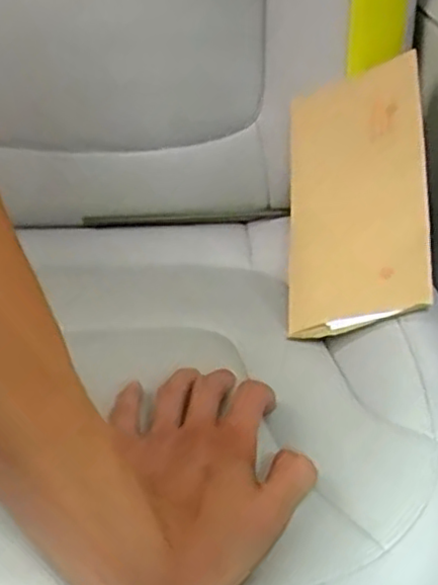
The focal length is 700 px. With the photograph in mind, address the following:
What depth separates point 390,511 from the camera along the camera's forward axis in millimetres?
335

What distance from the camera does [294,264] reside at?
0.561 meters

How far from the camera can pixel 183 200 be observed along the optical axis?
2.255 ft

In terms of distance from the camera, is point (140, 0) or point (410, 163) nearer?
point (410, 163)

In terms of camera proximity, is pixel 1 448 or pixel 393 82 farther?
pixel 393 82

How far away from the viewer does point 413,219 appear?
1.632 feet

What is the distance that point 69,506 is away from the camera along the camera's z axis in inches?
10.85

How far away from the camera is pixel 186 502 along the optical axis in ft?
1.082

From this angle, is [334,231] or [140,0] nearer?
[334,231]

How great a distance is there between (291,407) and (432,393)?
8.3 cm

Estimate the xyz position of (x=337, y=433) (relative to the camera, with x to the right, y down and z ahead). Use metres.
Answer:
(0.067, 0.080, 0.393)

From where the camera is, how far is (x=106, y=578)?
29.0cm

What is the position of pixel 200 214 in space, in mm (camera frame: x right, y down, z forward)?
(-18, -75, 694)

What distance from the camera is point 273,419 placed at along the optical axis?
16.40 inches

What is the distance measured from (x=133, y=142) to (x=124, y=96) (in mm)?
41

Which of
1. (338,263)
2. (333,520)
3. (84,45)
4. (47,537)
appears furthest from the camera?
(84,45)

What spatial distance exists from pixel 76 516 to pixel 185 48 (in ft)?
1.582

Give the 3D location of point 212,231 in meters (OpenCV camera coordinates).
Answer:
(-0.006, -0.058, 0.686)

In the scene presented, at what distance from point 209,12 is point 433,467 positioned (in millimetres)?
463

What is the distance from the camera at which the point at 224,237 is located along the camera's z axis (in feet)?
2.241

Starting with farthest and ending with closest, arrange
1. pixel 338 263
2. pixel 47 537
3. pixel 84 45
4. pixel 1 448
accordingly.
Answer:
pixel 84 45, pixel 338 263, pixel 47 537, pixel 1 448

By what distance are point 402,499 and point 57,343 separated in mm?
190

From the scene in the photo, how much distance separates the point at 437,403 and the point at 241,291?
0.253 m
